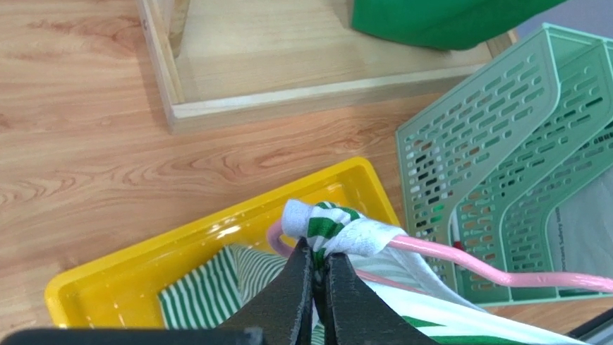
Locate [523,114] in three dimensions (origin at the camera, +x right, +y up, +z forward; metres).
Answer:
(0.215, 0.057, 0.449)

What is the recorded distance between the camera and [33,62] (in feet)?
1.72

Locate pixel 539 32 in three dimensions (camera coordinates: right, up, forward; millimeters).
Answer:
(221, 133, 429)

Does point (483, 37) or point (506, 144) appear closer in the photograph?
point (506, 144)

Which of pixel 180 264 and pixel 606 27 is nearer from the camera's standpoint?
pixel 180 264

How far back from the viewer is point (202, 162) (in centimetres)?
55.7

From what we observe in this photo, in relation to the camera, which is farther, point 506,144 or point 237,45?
point 237,45

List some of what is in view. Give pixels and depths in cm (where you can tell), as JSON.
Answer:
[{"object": "pink wire", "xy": [551, 280]}, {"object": "strap", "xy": [346, 233], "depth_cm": 14.7}]

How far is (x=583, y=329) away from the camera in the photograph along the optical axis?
70.9 cm

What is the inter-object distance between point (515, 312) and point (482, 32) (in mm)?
403

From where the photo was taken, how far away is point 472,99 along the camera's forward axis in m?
0.52

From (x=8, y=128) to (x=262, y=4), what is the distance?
1.160 feet

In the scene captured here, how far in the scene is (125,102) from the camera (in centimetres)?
54.7

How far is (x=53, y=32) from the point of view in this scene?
1.780 ft

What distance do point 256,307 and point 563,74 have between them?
20.26 inches

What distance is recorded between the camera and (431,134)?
593 mm

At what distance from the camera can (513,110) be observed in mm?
458

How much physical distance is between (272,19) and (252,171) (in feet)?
0.74
